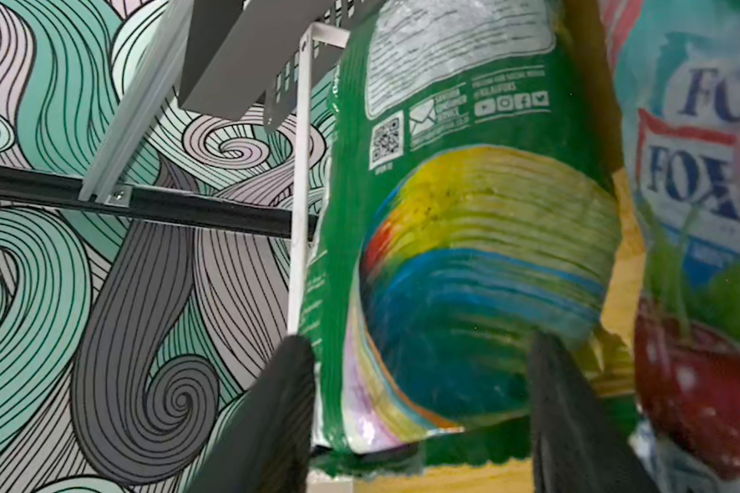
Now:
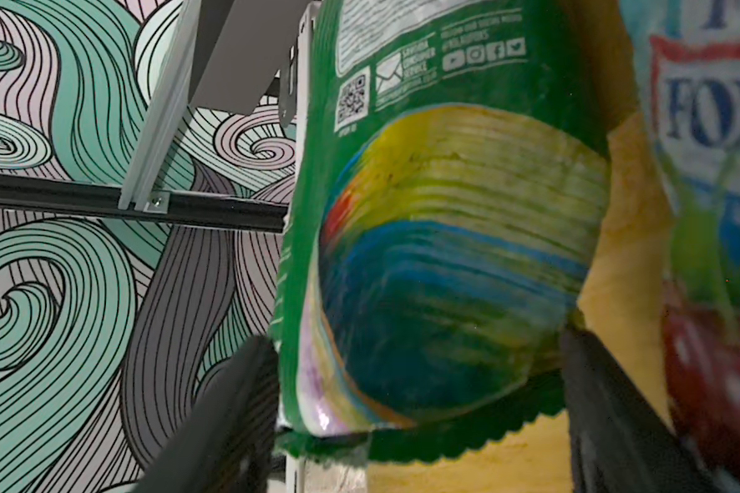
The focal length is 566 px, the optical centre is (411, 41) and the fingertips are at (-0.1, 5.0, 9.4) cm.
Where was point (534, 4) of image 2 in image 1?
[554, 62]
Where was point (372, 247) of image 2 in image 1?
[415, 272]
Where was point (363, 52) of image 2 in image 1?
[395, 98]
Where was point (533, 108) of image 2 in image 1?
[556, 151]
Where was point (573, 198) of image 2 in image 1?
[592, 229]
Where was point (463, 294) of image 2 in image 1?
[503, 312]
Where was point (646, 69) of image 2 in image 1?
[633, 134]
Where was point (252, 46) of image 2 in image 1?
[252, 61]
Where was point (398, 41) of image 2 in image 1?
[430, 88]
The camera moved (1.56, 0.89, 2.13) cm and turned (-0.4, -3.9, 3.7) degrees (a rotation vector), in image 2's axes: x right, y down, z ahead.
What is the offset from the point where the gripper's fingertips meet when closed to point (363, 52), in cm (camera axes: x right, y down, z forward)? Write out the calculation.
In image 1: (395, 98)
Lens distortion: small
Without the rotation = (395, 98) rotated by (0.4, 3.9, -3.7) degrees = (437, 94)
Disparity in x = 437 - 363 = 74 px
Pixels from centre = 437 - 411 = 26 px
Depth = (focal length * move right - pixels from centre * move ahead) / disparity = (566 * 1.56 - 26 * 2.13) / 74 = (882.96 - 55.38) / 74 = 827.58 / 74 = 11.2 cm
Right of the camera = (x - centre x) * depth / focal length = (363 - 411) * 11.2 / 566 = -0.9 cm
Down from the camera = (y - centre y) * depth / focal length = (52 - 41) * 11.2 / 566 = 0.2 cm
From the fingertips = (right, down, depth) - fingertips = (-0.9, 0.2, 11.2) - (-0.1, 5.0, 9.4) = (-0.8, -4.8, 1.8) cm
Is that point where the fingertips would close? no
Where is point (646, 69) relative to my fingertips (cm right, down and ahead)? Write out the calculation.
In image 1: (633, 134)
Lens distortion: small, but non-square pixels can throw off triangulation
Estimated depth ≈ 7.5 cm
Right of the camera = (x - centre x) * depth / focal length = (646 - 411) * 7.5 / 566 = 3.1 cm
Down from the camera = (y - centre y) * depth / focal length = (69 - 41) * 7.5 / 566 = 0.4 cm
From the fingertips = (right, down, depth) - fingertips = (3.1, 0.4, 7.5) - (-0.1, 5.0, 9.4) = (3.2, -4.6, -1.9) cm
Is that point where the fingertips would close? no
